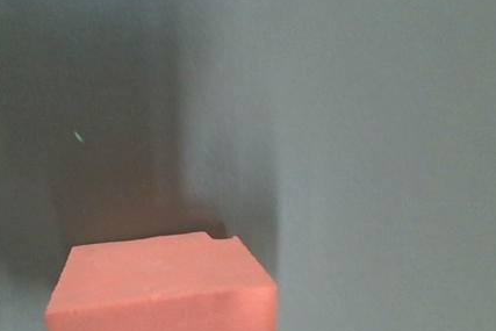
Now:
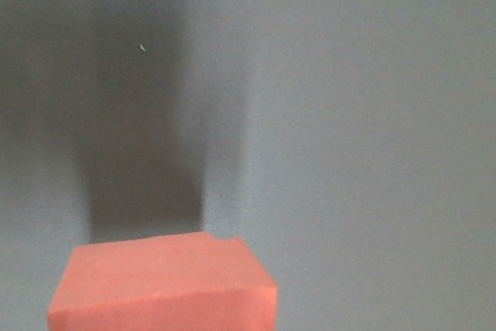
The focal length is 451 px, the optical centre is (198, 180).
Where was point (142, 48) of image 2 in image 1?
[77, 137]
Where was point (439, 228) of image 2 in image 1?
[491, 326]
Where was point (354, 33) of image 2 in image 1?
[364, 90]
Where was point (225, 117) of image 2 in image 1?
[201, 219]
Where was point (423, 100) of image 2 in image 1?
[458, 168]
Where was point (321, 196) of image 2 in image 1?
[337, 306]
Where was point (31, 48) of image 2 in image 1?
out of view
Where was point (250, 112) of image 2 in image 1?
[234, 207]
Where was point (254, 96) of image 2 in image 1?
[238, 187]
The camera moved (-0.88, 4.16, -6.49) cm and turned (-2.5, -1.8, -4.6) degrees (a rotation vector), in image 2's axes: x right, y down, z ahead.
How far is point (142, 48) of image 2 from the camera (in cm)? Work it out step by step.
Match in image 1: (77, 137)
Lens distortion: small
With the camera's turn undone = (77, 137) rotated by (2.5, 1.8, 4.6) degrees = (96, 108)
Parallax in y = 108 - 48 = 60 px
Pixels from centre = 108 - 180 = -72 px
Depth = (focal length × move down - pixels from centre × move ahead) / parallax = (451 × 4.16 - (-72) × (-6.49)) / 60 = (1876.16 - 467.28) / 60 = 1408.88 / 60 = 23.5 cm
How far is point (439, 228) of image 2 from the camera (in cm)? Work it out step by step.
Match in image 1: (491, 326)
Lens distortion: small
With the camera's turn undone = (491, 326) rotated by (2.5, 1.8, 4.6) degrees = (495, 331)
Parallax in y = 331 - 228 = 103 px
Pixels from centre = 331 - 180 = 151 px
Depth = (focal length × move down - pixels from centre × move ahead) / parallax = (451 × 4.16 - 151 × (-6.49)) / 103 = (1876.16 - (-979.99)) / 103 = 2856.15 / 103 = 27.7 cm
